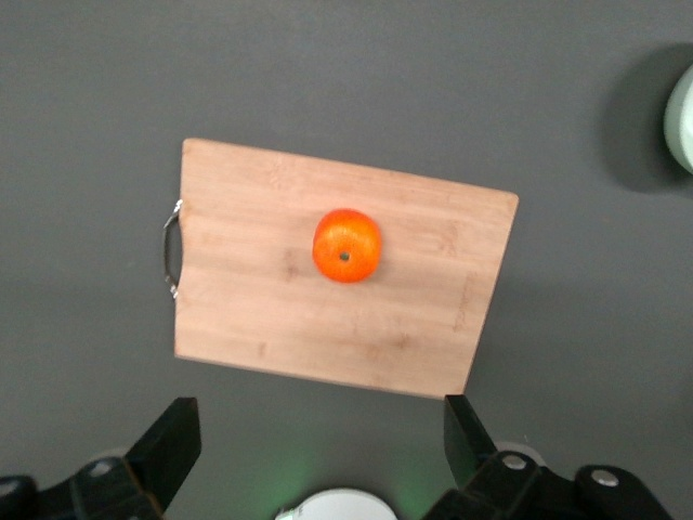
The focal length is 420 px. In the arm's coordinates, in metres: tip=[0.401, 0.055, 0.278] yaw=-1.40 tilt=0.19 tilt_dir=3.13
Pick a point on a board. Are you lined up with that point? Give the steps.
Board: pixel (256, 308)
Spot straight below the gripper: (346, 266)
Gap right in the image ≈ -0.101 m
Gap up in the image ≈ -0.062 m
Image right, in the arm's axes = (cos(yaw), sin(yaw)) = (cos(-1.40), sin(-1.40)) = (0.170, -0.985)
Image up, in the arm's axes = (-sin(yaw), cos(yaw)) = (0.985, 0.170)
Move = gap right * image right + gap up * image up = -0.101 * (0.170, -0.985) + (-0.062) * (0.985, 0.170) = (-0.078, 0.089) m
New position = tip + move = (0.401, 0.055) + (-0.078, 0.089) = (0.323, 0.144) m
Length of the move = sqrt((-0.078)^2 + 0.089^2) = 0.118 m
Lined up (within 0.02 m)? 0.118 >= 0.02, so no
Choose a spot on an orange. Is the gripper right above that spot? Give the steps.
Orange: pixel (348, 243)
Spot straight below the gripper: (346, 266)
Gap right in the image ≈ 0.002 m
Gap up in the image ≈ 0.022 m
Image right, in the arm's axes = (cos(yaw), sin(yaw)) = (cos(-1.40), sin(-1.40)) = (0.170, -0.985)
Image up, in the arm's axes = (-sin(yaw), cos(yaw)) = (0.985, 0.170)
Move = gap right * image right + gap up * image up = 0.002 * (0.170, -0.985) + 0.022 * (0.985, 0.170) = (0.022, 0.002) m
New position = tip + move = (0.401, 0.055) + (0.022, 0.002) = (0.423, 0.057) m
Length of the move = sqrt(0.022^2 + 0.002^2) = 0.022 m
Lined up (within 0.02 m)? 0.022 >= 0.02, so no
